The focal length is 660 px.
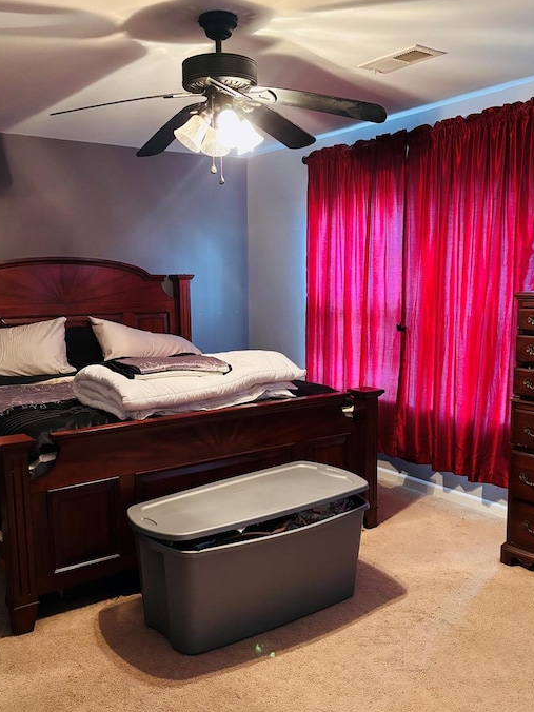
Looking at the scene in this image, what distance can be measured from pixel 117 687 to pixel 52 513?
71 cm

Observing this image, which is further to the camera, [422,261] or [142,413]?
[422,261]

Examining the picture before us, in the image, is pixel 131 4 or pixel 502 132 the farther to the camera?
pixel 502 132

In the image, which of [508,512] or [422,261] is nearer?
[508,512]

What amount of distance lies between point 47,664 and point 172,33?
2442 millimetres

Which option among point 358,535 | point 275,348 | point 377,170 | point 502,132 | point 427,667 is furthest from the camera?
point 275,348

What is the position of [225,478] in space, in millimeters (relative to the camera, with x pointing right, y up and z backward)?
(-187, -558, -2965)

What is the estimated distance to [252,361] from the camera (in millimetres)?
3246

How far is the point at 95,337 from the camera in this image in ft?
14.8

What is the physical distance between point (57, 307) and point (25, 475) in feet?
7.20

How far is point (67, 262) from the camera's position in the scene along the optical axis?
14.7 feet

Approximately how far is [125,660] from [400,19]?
260 cm

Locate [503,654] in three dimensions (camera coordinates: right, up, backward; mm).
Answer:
(866, -1091, -2369)

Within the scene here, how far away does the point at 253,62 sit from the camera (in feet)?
8.27

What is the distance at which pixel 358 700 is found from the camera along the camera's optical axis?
2.11 meters

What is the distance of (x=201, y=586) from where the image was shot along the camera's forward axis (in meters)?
2.28

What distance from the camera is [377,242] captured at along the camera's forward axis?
4.20 m

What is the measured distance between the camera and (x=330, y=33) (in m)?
2.69

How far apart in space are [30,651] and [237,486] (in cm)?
100

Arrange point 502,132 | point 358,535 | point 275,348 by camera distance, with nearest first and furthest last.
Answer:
1. point 358,535
2. point 502,132
3. point 275,348

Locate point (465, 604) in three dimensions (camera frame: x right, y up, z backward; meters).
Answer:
(0.83, -1.05, -2.74)

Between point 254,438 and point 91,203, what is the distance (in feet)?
7.94

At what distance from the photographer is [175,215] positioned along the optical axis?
5.02 m
